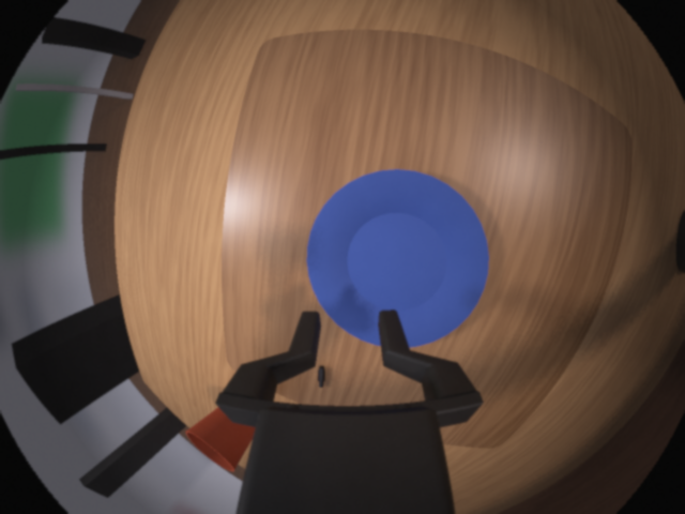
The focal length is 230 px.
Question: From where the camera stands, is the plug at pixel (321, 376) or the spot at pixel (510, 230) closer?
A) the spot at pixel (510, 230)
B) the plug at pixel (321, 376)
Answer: A

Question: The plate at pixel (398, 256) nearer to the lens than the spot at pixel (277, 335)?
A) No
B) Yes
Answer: B

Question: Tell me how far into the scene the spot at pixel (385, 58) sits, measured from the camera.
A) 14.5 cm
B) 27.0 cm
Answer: A

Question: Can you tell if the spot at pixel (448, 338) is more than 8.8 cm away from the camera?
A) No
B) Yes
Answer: B

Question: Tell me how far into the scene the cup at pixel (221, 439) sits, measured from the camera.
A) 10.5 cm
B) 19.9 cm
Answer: B

